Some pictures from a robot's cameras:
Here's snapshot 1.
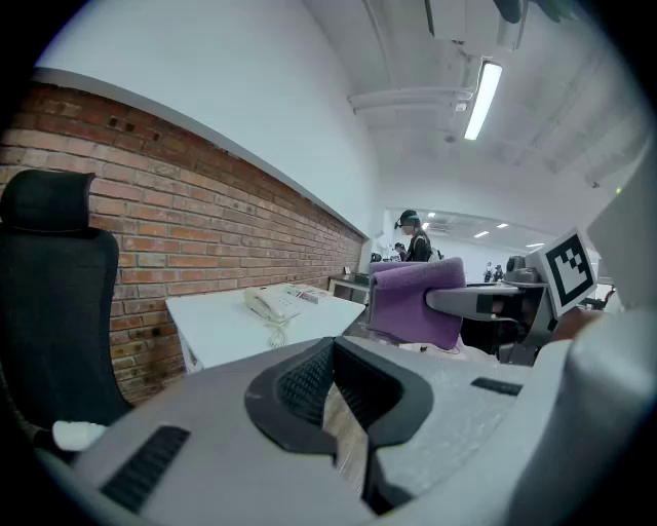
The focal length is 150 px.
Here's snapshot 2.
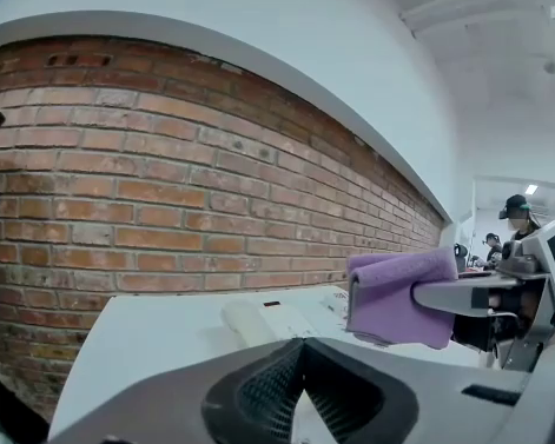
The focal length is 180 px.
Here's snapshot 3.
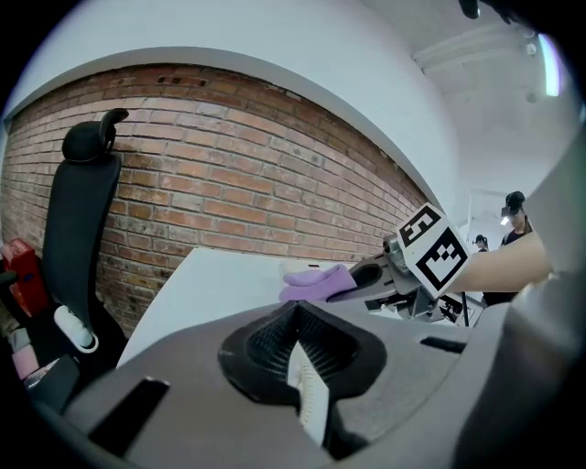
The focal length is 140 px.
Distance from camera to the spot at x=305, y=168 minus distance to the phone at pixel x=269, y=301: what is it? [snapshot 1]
Subtracting the depth of the phone at pixel x=269, y=301 from that of the spot at x=305, y=168 gives 15.1 inches.
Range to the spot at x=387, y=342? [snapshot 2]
From the lens, the spot at x=387, y=342 is about 6.0 inches away.
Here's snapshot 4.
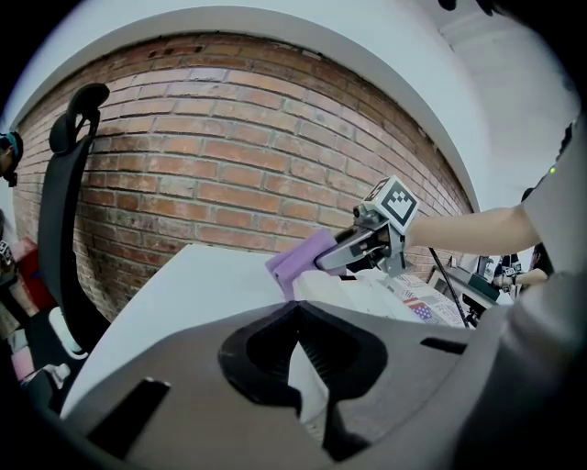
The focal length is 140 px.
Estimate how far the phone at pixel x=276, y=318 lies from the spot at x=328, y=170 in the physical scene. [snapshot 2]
The real-world distance between the spot at x=328, y=170 and the phone at pixel x=276, y=318 is approximately 23.5 inches.
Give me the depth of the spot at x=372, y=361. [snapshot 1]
The distance from the camera to the spot at x=372, y=361 comes out to 2.8 inches.
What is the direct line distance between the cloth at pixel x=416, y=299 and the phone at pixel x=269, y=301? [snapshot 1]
The direct distance between the cloth at pixel x=416, y=299 and the phone at pixel x=269, y=301 works out to 20.0 inches.
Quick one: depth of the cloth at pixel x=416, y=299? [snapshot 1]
In camera coordinates, the cloth at pixel x=416, y=299 has a depth of 6.8 inches.
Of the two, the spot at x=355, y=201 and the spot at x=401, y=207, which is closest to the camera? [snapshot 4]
Between the spot at x=401, y=207 and the spot at x=355, y=201, the nearer to the camera turns out to be the spot at x=401, y=207.
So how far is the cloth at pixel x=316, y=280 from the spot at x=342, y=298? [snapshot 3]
As the crow flies, the cloth at pixel x=316, y=280 to the spot at x=342, y=298 is 1.9 inches.
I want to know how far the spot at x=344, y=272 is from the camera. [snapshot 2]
The distance from the camera to the spot at x=344, y=272 comes out to 31.6 inches.
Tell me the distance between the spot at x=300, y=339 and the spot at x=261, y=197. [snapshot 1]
The vector from the spot at x=300, y=339 to the spot at x=261, y=197 has a length of 31.4 inches.
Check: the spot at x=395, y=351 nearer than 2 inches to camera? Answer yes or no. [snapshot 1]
No.
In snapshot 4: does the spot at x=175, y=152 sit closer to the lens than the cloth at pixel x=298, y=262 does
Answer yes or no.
No.
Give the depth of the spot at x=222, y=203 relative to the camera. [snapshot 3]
The camera depth at the spot at x=222, y=203 is 18.2 inches.
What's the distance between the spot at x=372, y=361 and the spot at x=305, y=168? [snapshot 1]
The spot at x=305, y=168 lies at a distance from the spot at x=372, y=361 of about 43.3 inches.
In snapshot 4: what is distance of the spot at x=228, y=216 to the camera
From the lens, the spot at x=228, y=216 is about 14.6 inches away.
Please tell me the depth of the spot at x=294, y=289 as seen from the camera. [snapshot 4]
The distance between the lens and the spot at x=294, y=289 is 7.9 inches.
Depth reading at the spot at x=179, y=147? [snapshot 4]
The camera is separated from the spot at x=179, y=147 by 10.9 inches.
